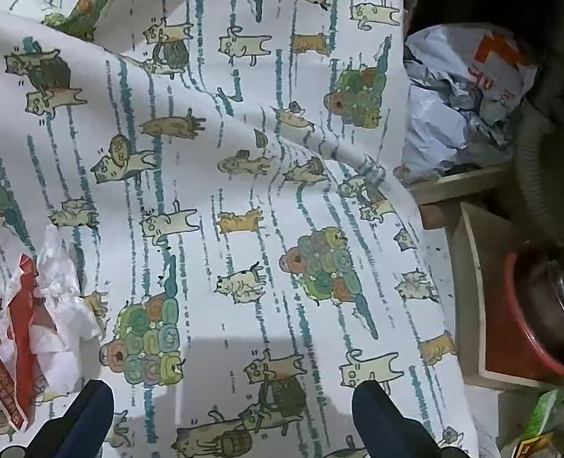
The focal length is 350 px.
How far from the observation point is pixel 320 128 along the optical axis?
1.061 ft

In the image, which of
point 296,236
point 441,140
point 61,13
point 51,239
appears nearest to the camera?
point 61,13

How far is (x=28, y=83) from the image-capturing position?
170mm

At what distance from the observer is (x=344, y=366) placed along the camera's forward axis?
24.1 centimetres

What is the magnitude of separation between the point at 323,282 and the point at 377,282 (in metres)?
0.050

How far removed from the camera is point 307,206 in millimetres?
343

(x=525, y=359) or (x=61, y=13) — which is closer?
(x=61, y=13)

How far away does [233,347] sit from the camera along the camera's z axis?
24.1 centimetres

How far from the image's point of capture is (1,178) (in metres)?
0.194

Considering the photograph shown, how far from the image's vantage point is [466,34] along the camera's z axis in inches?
15.74

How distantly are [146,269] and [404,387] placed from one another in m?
0.230

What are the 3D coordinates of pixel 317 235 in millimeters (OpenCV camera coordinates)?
(33, 6, 320)

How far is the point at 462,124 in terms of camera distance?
17.92 inches

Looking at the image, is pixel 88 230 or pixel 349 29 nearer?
pixel 88 230

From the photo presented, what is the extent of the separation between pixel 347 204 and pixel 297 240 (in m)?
0.075

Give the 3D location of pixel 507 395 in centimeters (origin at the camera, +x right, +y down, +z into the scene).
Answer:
(35.8, 22.9, 40.6)

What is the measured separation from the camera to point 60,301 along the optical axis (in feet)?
0.733

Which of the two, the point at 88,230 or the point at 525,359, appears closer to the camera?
the point at 88,230

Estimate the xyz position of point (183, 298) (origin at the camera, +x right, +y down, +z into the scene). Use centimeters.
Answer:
(-7.8, 5.4, 26.3)

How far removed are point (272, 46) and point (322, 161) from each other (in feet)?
0.418

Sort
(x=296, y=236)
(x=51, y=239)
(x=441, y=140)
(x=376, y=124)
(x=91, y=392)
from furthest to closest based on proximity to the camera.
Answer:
(x=441, y=140) > (x=376, y=124) > (x=296, y=236) > (x=51, y=239) > (x=91, y=392)

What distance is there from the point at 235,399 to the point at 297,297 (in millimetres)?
96

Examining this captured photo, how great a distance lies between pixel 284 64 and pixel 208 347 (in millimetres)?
277
